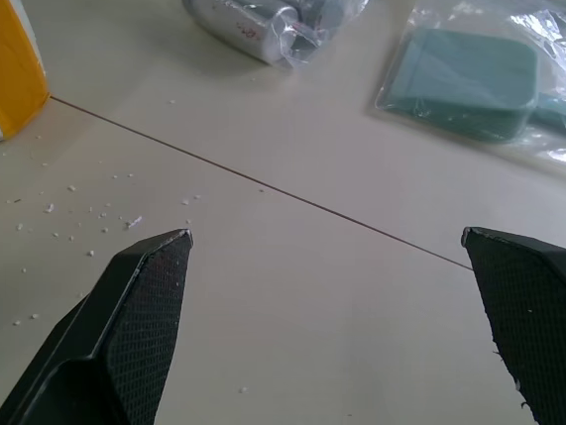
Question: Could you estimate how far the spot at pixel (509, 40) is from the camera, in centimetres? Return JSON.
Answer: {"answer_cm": 36.1}

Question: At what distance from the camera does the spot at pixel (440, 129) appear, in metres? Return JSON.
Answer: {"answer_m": 0.341}

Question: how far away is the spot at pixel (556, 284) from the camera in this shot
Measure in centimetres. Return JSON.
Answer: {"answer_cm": 6.9}

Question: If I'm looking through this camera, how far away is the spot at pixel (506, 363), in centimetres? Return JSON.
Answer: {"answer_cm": 8.4}

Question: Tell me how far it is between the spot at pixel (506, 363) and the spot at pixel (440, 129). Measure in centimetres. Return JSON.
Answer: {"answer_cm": 29.1}

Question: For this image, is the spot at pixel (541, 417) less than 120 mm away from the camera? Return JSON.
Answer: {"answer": true}

